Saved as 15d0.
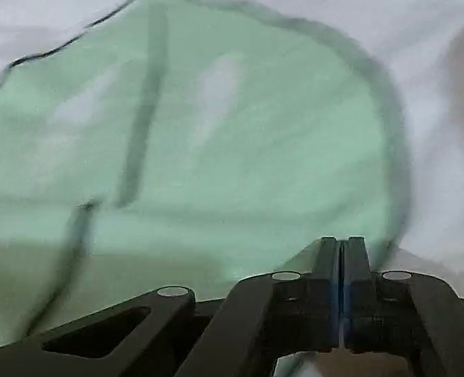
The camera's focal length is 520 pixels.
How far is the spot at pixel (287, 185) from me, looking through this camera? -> About 15.7 cm.
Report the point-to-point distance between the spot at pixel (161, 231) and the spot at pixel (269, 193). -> About 3.4 cm.
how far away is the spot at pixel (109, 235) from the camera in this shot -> About 15.3 cm.
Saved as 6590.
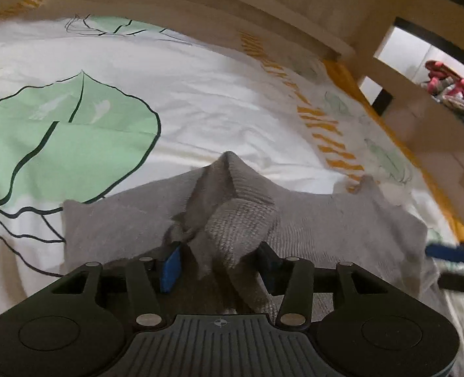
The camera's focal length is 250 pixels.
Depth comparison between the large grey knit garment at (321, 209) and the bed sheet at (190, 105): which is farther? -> The bed sheet.
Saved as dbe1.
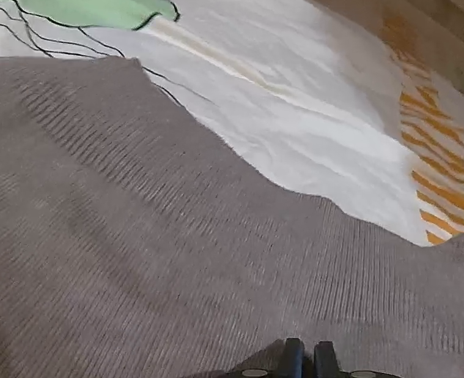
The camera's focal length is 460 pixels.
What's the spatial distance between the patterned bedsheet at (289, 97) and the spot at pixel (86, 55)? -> About 16.5 cm.
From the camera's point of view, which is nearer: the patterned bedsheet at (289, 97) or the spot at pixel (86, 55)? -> The spot at pixel (86, 55).
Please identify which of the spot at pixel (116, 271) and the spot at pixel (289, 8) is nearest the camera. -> The spot at pixel (116, 271).
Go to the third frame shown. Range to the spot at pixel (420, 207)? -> About 32.5 cm.
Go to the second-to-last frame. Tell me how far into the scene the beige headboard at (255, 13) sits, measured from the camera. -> About 78.9 cm.
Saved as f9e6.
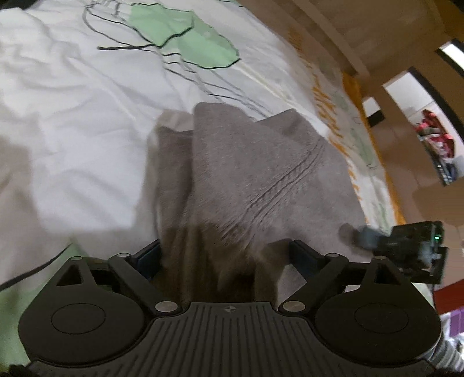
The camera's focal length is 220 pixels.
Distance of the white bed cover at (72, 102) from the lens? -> About 11.8 cm.
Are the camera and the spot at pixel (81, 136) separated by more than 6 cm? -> Yes.
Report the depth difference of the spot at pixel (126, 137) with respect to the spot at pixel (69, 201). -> About 4.1 cm.
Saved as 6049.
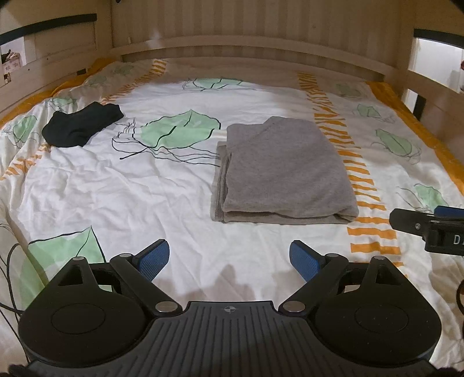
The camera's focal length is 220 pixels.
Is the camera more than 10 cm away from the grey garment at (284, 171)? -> Yes.
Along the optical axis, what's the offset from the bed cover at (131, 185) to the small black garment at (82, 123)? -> About 14.0 cm.
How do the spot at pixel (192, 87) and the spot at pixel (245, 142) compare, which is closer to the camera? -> The spot at pixel (245, 142).
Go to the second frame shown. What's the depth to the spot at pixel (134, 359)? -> About 4.4 cm.
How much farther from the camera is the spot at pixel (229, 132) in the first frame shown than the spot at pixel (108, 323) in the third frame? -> 7.3 cm.
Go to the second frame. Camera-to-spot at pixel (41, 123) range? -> About 15.9 cm.
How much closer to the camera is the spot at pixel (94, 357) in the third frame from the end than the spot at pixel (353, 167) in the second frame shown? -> 27.2 cm.
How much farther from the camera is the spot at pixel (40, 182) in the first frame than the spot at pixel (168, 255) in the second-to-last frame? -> 7.0 cm.
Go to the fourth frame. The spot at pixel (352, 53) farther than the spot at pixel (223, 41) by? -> About 52.0 cm.
